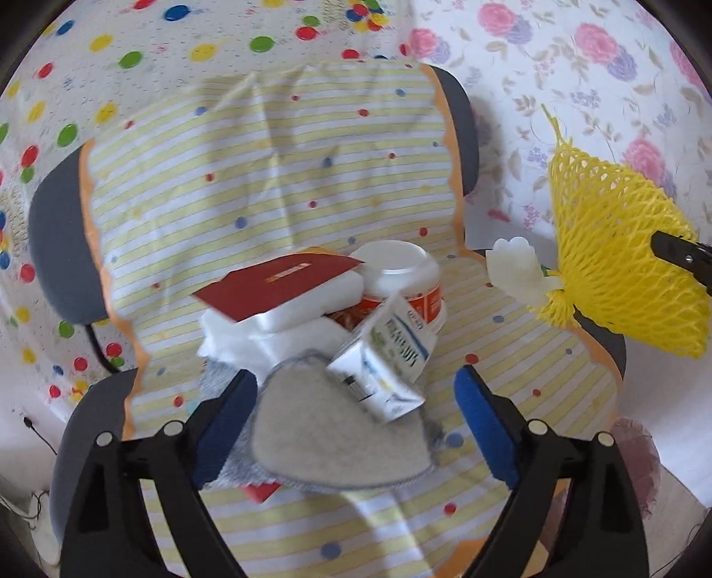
Prompt: is the camera less than 60 mm away from point <475, 387>
Response: no

Prompt: Point <265, 384> vs point <312, 467>: is the first one farther from the camera?
Response: yes

Prompt: Estimate the distance between the camera and point <325, 90>. Give it in millimeters.
Response: Close to 290 mm.

Prompt: In this photo, does point <354, 436> lie less than 290 mm from the point the shot was taken from?
Response: yes

Prompt: Is distance camera to point <186, 328> smaller than 190 mm?
Response: no

Prompt: i need the depth for point <274, 508>
Give it in millimeters.
Response: 153 mm or so.

Prompt: What is the direct line distance between point <475, 387> and point <274, 508>, in millimeters?
Response: Somewhere around 172 mm.

Prompt: I need the actual distance from point <312, 467> to point <265, 384>, not the on-screen one. Give it in millimeters.
Response: Best guess: 62 mm.

